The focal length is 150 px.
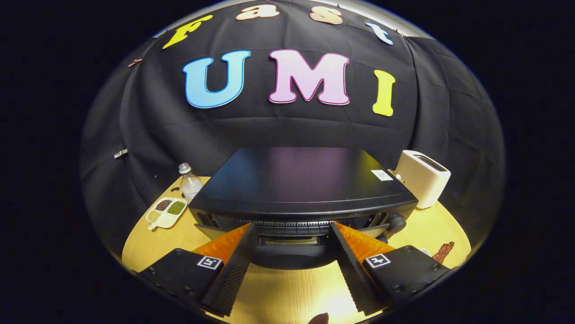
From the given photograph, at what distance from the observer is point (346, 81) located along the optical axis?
51.8cm

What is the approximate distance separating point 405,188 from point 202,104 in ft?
2.482

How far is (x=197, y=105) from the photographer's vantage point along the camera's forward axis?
0.508 meters

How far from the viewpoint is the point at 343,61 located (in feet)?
1.537

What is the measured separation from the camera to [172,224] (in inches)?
11.34

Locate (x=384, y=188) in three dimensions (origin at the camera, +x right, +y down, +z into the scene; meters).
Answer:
(0.135, 0.033, 0.183)

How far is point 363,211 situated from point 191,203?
0.702ft

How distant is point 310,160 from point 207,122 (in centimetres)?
55.1

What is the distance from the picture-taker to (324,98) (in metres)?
0.555

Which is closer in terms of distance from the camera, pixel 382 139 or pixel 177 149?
pixel 177 149

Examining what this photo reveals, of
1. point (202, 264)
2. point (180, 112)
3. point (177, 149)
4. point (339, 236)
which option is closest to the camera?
point (202, 264)

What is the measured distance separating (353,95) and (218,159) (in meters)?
0.724

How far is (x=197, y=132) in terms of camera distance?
0.567 metres

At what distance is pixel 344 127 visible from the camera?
61.7 cm

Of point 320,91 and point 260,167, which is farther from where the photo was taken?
point 320,91

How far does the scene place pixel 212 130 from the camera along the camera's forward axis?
57.6 centimetres

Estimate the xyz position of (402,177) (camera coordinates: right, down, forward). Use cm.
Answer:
(39.5, 3.9, 42.0)
